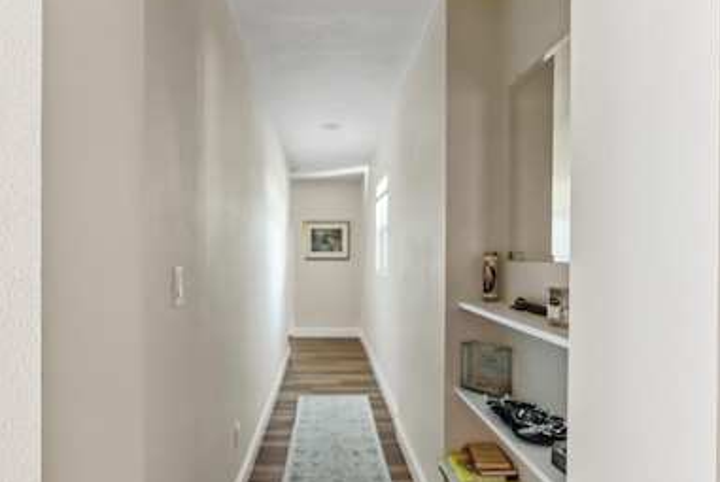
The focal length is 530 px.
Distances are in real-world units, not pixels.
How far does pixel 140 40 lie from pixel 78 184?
0.52 meters

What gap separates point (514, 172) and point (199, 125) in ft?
4.15

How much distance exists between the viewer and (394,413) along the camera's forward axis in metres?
4.09

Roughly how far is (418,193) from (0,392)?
2.55m

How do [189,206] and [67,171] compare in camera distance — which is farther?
[189,206]

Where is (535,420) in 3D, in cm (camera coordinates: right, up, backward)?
(59, -62, -183)

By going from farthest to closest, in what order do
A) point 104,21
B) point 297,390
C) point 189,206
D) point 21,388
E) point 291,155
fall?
1. point 291,155
2. point 297,390
3. point 189,206
4. point 104,21
5. point 21,388

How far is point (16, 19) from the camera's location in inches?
31.3

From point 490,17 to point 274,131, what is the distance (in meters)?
2.82

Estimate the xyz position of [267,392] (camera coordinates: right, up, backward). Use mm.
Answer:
(-731, -1182, -4072)

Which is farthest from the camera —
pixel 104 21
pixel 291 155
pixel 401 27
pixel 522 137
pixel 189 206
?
pixel 291 155

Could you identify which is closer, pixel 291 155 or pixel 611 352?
pixel 611 352

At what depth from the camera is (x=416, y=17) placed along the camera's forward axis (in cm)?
280

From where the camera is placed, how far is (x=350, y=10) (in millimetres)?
2672

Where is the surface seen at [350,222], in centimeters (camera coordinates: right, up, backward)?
(-18, 30, -882)

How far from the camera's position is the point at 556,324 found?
165 cm

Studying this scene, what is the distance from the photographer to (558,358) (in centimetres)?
188

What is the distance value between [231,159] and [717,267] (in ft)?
7.22

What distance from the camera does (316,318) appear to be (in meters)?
8.68

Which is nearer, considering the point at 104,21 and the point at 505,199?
the point at 104,21

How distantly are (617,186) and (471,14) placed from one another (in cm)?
160

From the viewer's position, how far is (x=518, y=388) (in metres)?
2.16

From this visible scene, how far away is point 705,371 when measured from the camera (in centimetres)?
85
